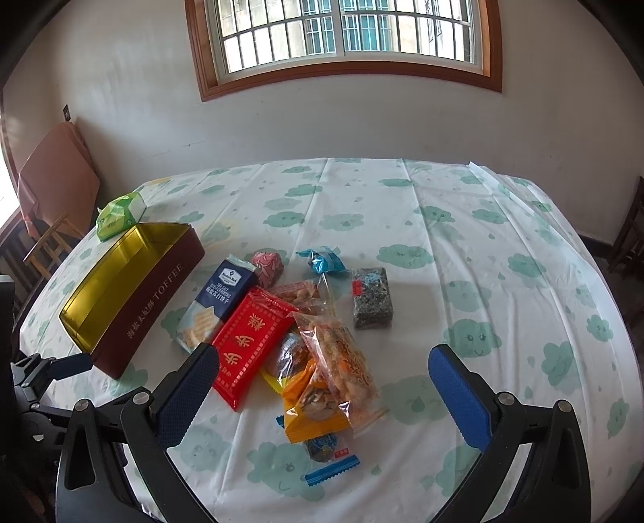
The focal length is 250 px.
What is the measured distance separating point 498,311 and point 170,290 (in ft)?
1.33

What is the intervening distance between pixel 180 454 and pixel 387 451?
0.592ft

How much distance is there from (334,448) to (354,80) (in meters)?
1.26

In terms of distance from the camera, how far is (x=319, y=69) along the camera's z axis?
0.87 m

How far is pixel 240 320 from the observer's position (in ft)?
0.73

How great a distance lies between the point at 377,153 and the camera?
111.3 cm

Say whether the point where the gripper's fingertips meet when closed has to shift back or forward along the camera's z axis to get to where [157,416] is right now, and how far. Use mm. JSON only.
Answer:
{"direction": "back", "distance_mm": 74}

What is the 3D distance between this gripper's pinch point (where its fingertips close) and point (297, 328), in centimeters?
9.2

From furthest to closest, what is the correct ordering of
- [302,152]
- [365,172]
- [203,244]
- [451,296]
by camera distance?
[302,152], [365,172], [203,244], [451,296]

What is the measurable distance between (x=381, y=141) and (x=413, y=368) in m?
1.15

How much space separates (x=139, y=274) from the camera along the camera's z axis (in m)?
0.33

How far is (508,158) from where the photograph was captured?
92.8cm

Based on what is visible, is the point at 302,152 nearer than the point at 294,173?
No

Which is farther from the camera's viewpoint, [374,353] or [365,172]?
[365,172]

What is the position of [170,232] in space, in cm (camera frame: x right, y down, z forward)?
(-24.3, -6.5, 34.0)

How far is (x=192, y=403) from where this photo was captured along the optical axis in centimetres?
7.7

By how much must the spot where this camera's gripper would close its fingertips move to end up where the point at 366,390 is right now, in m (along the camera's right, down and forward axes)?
(0.030, 0.047, 0.031)

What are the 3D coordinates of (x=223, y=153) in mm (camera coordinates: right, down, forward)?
(-586, -703, 1263)

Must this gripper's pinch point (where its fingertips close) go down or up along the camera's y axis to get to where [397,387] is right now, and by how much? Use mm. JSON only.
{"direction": "down", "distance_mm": 62}

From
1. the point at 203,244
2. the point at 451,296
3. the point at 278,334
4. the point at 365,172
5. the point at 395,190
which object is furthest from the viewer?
the point at 365,172

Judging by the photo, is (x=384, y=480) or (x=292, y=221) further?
(x=292, y=221)

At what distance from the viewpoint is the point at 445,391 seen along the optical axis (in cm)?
8.7

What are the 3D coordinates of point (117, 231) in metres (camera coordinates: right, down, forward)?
(-0.508, -0.103, 0.453)

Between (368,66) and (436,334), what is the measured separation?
1166 mm

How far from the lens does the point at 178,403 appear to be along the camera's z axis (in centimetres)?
6.8

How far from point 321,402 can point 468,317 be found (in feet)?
0.57

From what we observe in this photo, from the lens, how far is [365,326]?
23.3 centimetres
